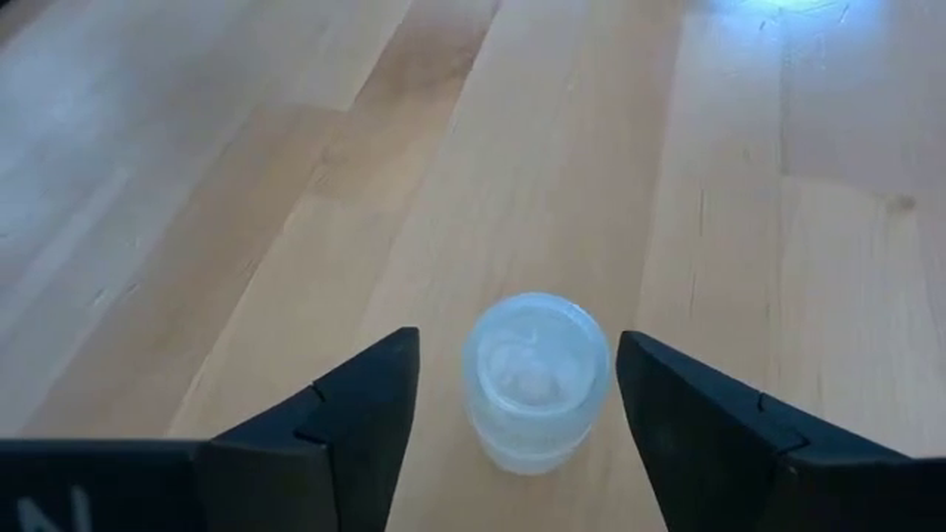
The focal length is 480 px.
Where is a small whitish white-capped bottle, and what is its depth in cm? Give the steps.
Location: (537, 353)
Edge pixels: (464, 383), (608, 383)
Size in the image = 608 − 464 = 144 px
Physical size ≈ 3.0 cm
Depth = focal length × physical size ÷ size in the image = 480 × 3.0 ÷ 144 = 10.0 cm
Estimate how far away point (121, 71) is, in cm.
24.9
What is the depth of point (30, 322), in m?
0.179
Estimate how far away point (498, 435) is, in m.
0.104
